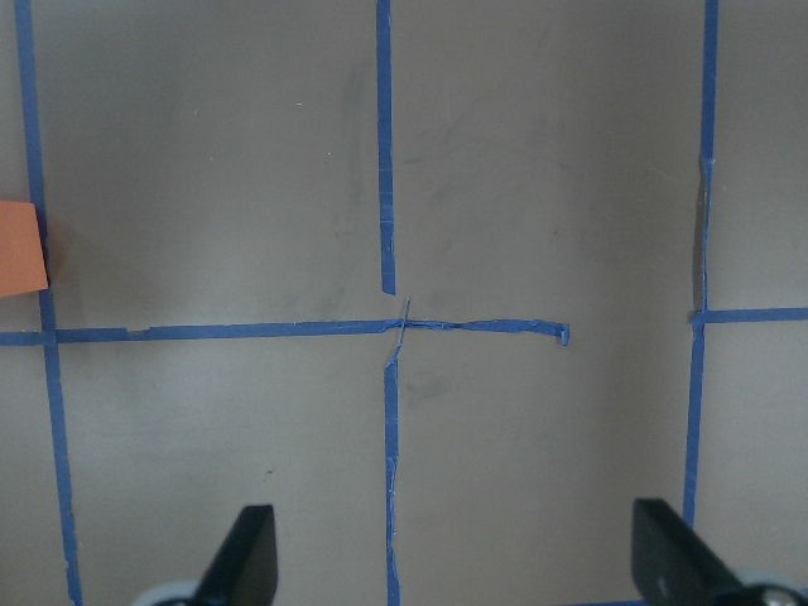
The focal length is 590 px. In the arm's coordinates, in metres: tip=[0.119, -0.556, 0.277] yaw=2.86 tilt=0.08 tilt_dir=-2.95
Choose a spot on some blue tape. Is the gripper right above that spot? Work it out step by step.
Blue tape: at (383, 139)
Going straight down, the gripper lands at: (399, 357)
Offset right in the image: about -0.008 m
Offset up in the image: about 0.159 m
Image right, in the arm's axes = (cos(yaw), sin(yaw)) = (cos(2.86), sin(2.86)) = (-0.961, 0.278)
Image up, in the arm's axes = (-sin(yaw), cos(yaw)) = (-0.278, -0.961)
Move = offset right * image right + offset up * image up = -0.008 * (-0.961, 0.278) + 0.159 * (-0.278, -0.961) = (-0.037, -0.155) m
Goal = tip + move = (0.119, -0.556) + (-0.037, -0.155) = (0.082, -0.711) m
Length of the move = sqrt((-0.037)^2 + (-0.155)^2) = 0.159 m
Lined up (within 0.02 m)? 0.159 >= 0.02, so no
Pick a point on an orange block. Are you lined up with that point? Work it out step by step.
Orange block: at (20, 246)
Going straight down, the gripper lands at: (399, 357)
Offset right in the image: about -0.252 m
Offset up in the image: about 0.087 m
Image right, in the arm's axes = (cos(yaw), sin(yaw)) = (cos(2.86), sin(2.86)) = (-0.961, 0.278)
Image up, in the arm's axes = (-sin(yaw), cos(yaw)) = (-0.278, -0.961)
Move = offset right * image right + offset up * image up = -0.252 * (-0.961, 0.278) + 0.087 * (-0.278, -0.961) = (0.218, -0.154) m
Goal = tip + move = (0.119, -0.556) + (0.218, -0.154) = (0.337, -0.710) m
Length of the move = sqrt(0.218^2 + (-0.154)^2) = 0.267 m
Lined up (within 0.02 m)? 0.267 >= 0.02, so no
